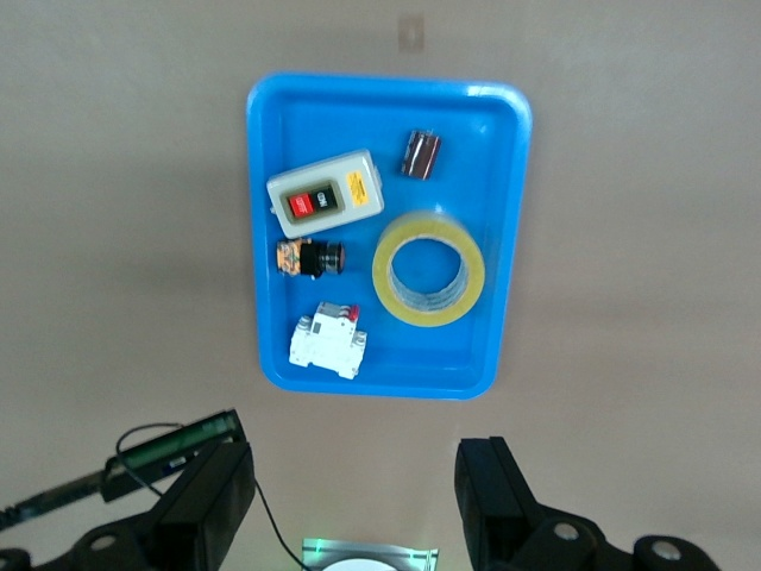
For a close-range photo scan at the same distance, which of the blue tray at pixel (x=307, y=119) or the tape at pixel (x=423, y=309) would take more shots to cover completely?
the blue tray
If both were equally far from the lens, would the tape at pixel (x=423, y=309) block less of the view behind it than the blue tray at pixel (x=307, y=119)?
yes
